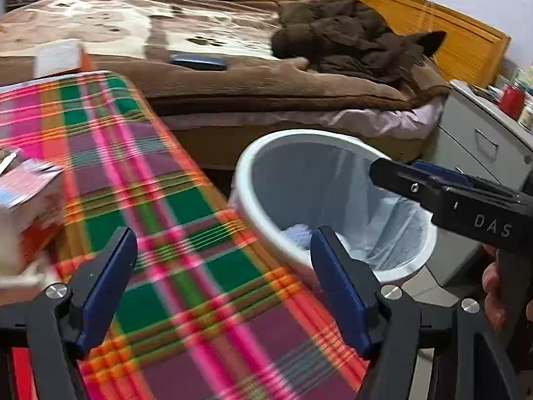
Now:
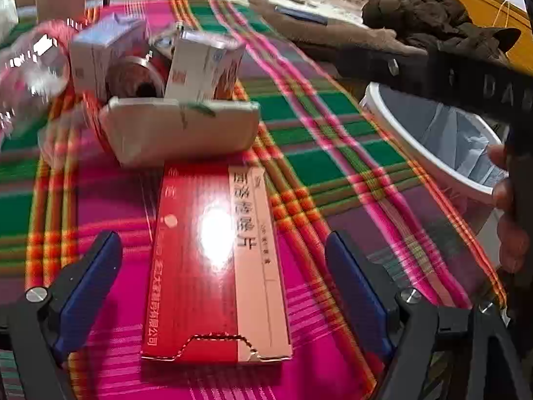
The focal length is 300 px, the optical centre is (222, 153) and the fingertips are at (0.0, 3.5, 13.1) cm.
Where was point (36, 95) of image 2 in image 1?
out of view
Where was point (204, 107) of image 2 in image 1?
out of view
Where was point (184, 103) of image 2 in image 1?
out of view
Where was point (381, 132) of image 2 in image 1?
[238, 236]
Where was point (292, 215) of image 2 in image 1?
[106, 368]
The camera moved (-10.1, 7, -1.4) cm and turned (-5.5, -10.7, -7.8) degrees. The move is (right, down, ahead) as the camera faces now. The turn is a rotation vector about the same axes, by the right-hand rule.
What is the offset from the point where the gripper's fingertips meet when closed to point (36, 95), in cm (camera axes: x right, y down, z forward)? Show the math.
Match in image 1: out of view, so can't triangulate
Depth ~ 18.8 cm
Right of the camera ~ -13.7 cm
Down from the camera ~ -4.3 cm
Offset = (right, down, depth) - fingertips = (-13.7, -4.3, 18.8) - (0.0, 3.5, 13.1) = (-13.7, -7.8, 5.7) cm
Between the fingers? no
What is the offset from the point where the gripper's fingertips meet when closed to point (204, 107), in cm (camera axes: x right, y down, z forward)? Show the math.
Match in image 1: out of view, so can't triangulate
Depth ~ 16.1 cm
Right of the camera = (x - centre x) * depth / focal length = (204 - 222) * 16.1 / 300 = -1.0 cm
Down from the camera = (y - centre y) * depth / focal length = (107 - 153) * 16.1 / 300 = -2.5 cm
Offset = (right, down, depth) - fingertips = (-1.0, -2.5, 16.1) - (0.0, 3.5, 13.1) = (-1.0, -6.0, 3.0) cm
Between the fingers? no
